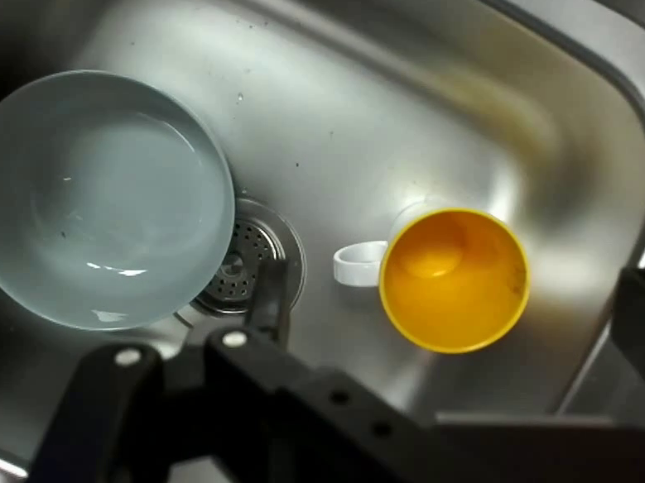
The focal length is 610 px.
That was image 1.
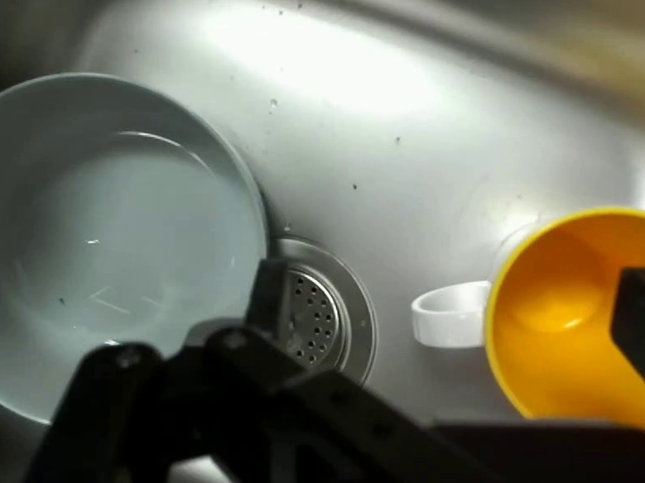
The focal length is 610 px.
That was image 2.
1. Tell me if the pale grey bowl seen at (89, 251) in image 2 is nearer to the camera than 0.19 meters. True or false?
false
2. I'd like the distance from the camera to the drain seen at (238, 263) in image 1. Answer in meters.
0.489 meters
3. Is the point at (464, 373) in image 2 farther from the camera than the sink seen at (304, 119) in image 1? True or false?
false
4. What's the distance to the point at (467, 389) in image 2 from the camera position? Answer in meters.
0.354 meters
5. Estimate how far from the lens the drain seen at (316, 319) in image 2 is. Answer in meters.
0.362 meters
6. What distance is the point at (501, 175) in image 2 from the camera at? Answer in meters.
0.339 meters
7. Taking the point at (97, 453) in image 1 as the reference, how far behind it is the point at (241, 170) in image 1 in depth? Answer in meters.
0.385 meters
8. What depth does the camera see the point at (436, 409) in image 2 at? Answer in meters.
0.358 meters
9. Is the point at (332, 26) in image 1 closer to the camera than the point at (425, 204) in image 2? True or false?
false
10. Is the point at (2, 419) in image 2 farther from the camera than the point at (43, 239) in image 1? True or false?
false
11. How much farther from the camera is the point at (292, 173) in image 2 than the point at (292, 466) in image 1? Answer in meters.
0.254 meters
